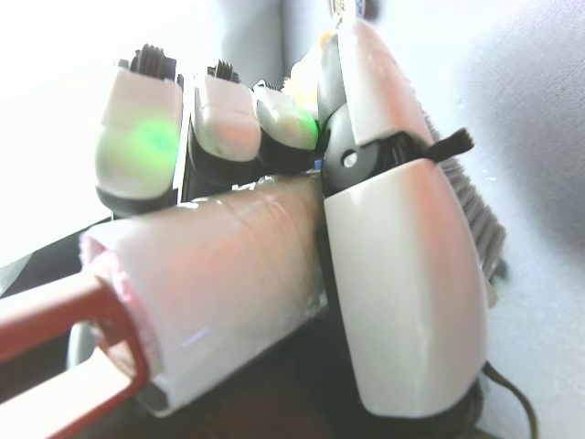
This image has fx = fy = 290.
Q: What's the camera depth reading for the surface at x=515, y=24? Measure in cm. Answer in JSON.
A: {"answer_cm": 14.0}
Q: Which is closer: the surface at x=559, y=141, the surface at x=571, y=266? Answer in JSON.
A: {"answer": "surface at x=559, y=141"}
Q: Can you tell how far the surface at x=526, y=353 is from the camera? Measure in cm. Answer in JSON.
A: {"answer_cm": 25.9}
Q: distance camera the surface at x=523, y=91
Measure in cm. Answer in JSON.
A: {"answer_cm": 15.3}
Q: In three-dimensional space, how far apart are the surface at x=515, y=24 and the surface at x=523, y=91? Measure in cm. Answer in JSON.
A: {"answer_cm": 3.4}
